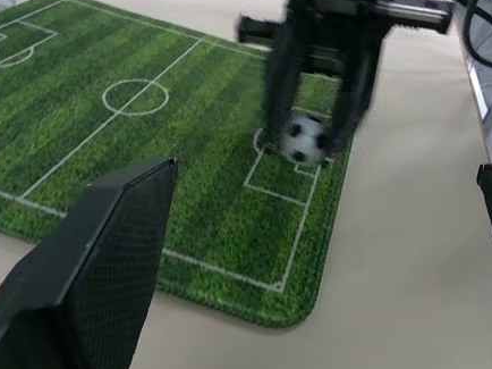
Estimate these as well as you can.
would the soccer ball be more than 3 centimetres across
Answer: no
